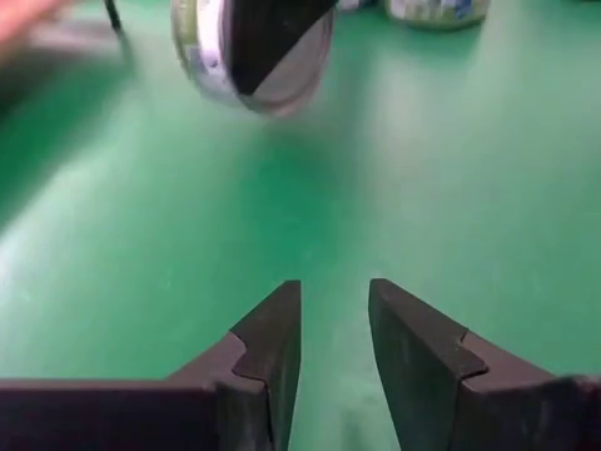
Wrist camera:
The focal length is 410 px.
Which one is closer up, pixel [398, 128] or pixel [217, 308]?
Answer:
pixel [217, 308]
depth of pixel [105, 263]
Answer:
0.180 meters
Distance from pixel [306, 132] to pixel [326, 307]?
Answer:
0.114 meters
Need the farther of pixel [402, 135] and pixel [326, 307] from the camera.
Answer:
pixel [402, 135]
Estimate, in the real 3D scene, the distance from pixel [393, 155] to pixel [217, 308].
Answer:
0.123 meters
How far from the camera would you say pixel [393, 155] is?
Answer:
0.218 meters
